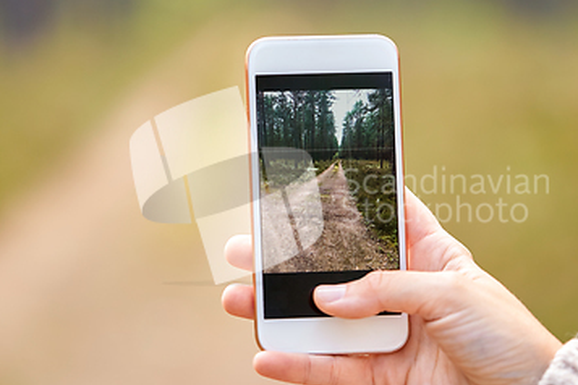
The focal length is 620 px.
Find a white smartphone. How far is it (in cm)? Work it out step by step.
Location: (324, 185)
Endpoints: (324, 36), (324, 353)
Size in pixels = 353 - 36 = 317 px
Real size ≈ 13.7 cm
Distance = focal length × real size / size in pixels = 620 × 13.7 / 317 = 26.8 cm
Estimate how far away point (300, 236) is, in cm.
26.8
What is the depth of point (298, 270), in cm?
26.4
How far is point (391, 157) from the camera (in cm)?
27.0
